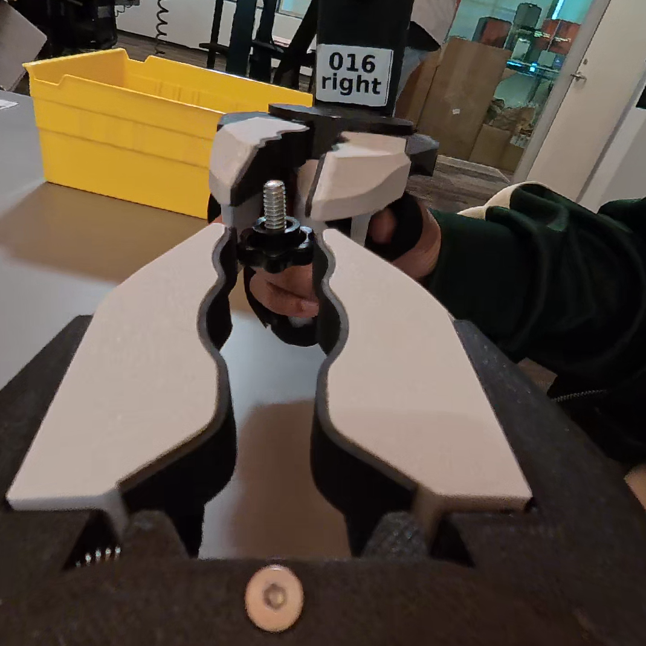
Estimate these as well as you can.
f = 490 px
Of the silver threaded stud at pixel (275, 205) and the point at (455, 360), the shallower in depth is the point at (455, 360).
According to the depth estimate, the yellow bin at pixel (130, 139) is 387 millimetres from the camera.
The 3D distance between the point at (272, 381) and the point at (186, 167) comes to 223 millimetres.
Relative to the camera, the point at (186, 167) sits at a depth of 402 millimetres.
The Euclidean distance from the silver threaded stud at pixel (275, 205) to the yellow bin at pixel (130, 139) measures 324 millimetres.
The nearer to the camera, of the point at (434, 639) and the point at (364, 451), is the point at (434, 639).
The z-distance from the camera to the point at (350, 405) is 78 millimetres.
